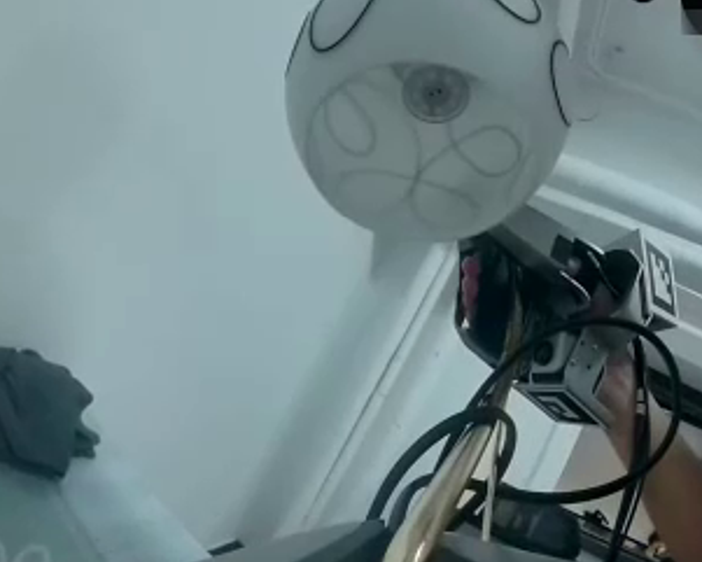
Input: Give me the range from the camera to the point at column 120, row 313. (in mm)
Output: roughly 686 millimeters
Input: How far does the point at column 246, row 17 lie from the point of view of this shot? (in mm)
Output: roughly 699 millimeters
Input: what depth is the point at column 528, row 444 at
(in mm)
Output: roughly 1167 millimeters
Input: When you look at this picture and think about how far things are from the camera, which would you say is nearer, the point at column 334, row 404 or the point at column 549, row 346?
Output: the point at column 549, row 346
